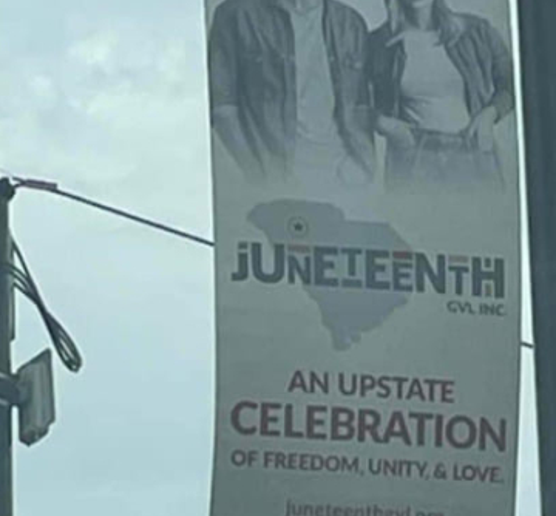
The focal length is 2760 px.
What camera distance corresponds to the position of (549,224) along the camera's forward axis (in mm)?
8819

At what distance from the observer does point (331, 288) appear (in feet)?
28.6

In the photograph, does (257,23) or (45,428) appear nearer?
(257,23)

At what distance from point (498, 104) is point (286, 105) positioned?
0.72 m

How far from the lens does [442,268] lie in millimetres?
8816

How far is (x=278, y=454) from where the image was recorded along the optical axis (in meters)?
8.59

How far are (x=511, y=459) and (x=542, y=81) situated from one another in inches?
48.4

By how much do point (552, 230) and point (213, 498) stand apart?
138 centimetres

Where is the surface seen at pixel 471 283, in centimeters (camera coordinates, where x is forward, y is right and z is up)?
(883, 62, -8)

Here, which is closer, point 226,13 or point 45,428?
point 226,13

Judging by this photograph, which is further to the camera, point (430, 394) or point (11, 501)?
point (11, 501)

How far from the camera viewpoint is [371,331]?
8704 millimetres

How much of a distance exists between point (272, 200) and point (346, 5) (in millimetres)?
777

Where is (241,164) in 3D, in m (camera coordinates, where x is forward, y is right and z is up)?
(8.69, -0.11, 0.29)

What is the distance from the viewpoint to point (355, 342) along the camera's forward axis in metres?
8.68

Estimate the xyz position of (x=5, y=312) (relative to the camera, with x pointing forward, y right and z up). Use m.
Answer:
(11.11, -1.10, -0.22)

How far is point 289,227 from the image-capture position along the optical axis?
869 centimetres

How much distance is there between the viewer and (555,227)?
347 inches

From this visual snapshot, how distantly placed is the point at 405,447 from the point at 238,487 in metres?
0.56

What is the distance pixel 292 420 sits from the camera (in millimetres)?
8603

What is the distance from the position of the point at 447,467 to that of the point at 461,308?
51 centimetres
